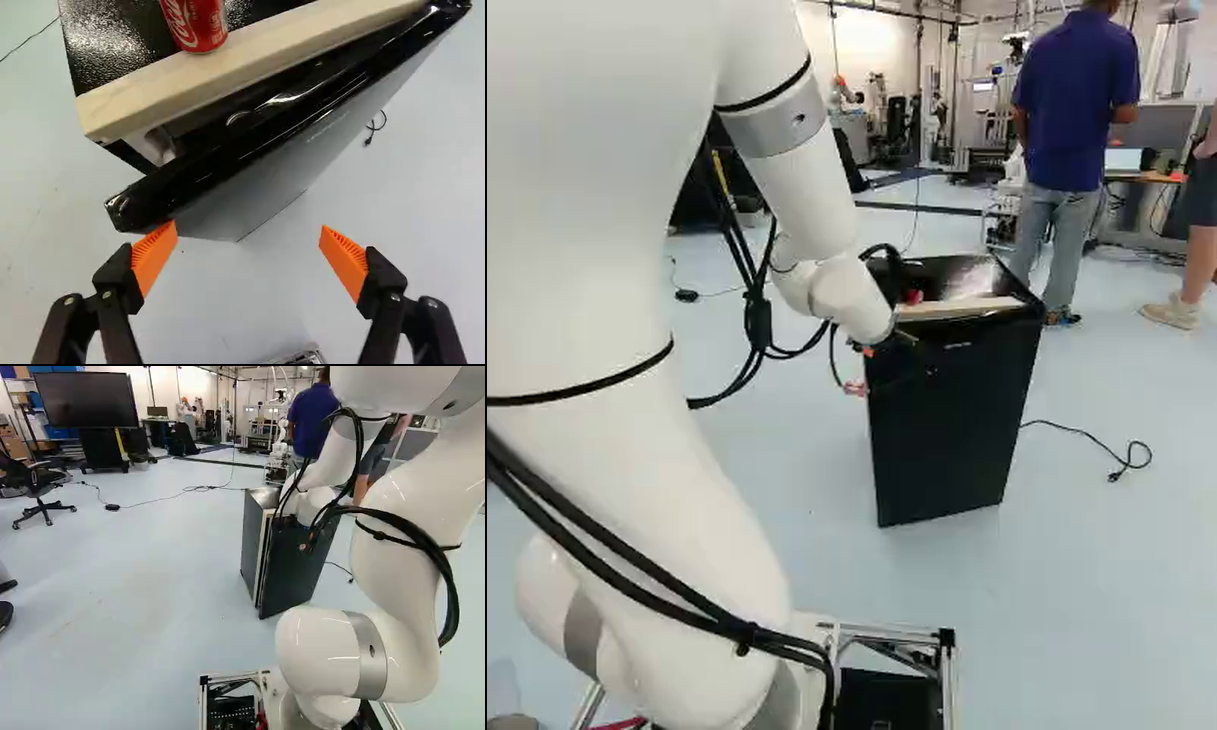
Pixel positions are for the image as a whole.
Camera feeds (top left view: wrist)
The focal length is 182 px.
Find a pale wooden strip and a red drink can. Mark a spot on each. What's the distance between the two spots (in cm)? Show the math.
Pale wooden strip: pixel (251, 60), depth ≈ 18.4 cm
Red drink can: pixel (196, 23), depth ≈ 16.0 cm
Offset in the image plane ≈ 5.3 cm
Depth offset = 18.4 - 16.0 = 2.4 cm
Total distance = sqrt(offset in the image plane^2 + depth offset^2) = sqrt(5.3^2 + 2.4^2) = 5.8 cm
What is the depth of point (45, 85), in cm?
124.3
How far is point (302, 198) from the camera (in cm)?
95.6
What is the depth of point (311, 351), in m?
0.69
